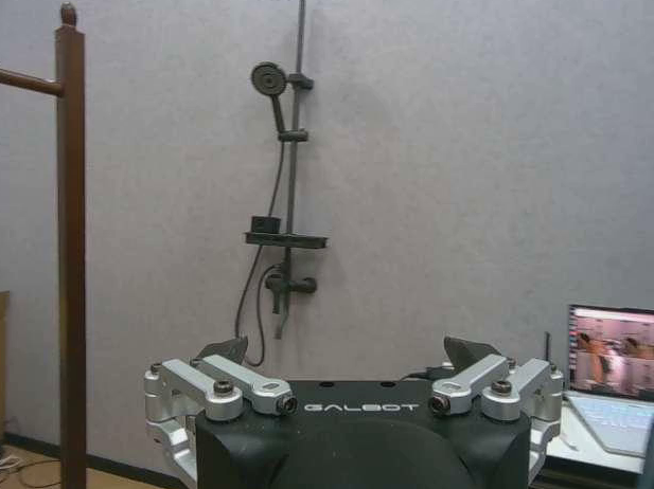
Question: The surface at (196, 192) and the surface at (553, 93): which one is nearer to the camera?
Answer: surface at (553, 93)

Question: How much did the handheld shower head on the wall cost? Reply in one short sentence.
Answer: I can't tell its price from a photo.

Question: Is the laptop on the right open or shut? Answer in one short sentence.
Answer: The laptop is open.

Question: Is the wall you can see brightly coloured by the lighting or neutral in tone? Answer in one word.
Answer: Neutral

